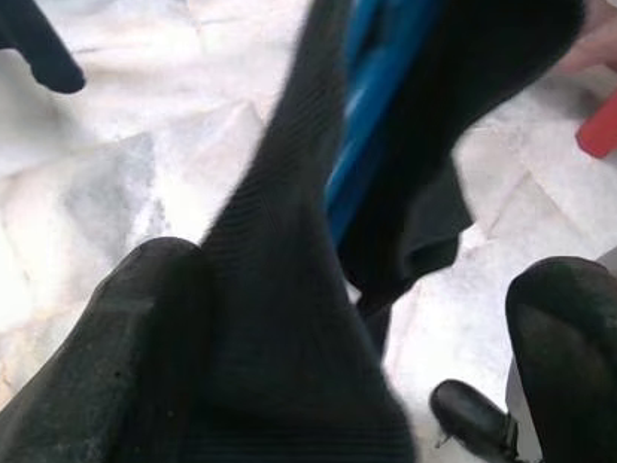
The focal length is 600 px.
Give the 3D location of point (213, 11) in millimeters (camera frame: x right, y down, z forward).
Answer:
(-167, -389, 1077)

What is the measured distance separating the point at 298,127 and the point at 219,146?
0.88 metres

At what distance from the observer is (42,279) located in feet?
2.74

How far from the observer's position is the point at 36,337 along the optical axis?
799 mm

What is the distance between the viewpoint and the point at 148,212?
0.90m

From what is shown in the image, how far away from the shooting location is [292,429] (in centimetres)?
9.8

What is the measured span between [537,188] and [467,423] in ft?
1.34

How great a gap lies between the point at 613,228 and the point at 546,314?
960mm

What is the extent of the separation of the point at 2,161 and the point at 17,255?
164 mm

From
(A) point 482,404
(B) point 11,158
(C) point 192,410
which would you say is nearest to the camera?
(C) point 192,410

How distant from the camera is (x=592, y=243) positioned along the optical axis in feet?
3.02

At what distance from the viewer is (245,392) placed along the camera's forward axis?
9.5 cm

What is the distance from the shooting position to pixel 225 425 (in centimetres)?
9.3

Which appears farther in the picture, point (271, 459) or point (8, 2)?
point (8, 2)

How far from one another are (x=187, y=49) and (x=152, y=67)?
68 mm

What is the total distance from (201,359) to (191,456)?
0.047ft

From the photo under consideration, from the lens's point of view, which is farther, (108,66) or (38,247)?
(108,66)

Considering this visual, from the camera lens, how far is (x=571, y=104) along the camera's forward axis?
1.04 meters

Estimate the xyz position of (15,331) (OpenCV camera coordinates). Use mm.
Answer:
(-395, 136, 801)

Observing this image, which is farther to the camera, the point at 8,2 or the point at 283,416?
the point at 8,2

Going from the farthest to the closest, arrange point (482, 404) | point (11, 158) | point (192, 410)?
point (11, 158) > point (482, 404) > point (192, 410)

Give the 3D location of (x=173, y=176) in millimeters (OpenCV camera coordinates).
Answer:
(-206, -83, 925)

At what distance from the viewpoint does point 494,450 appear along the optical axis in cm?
72.0
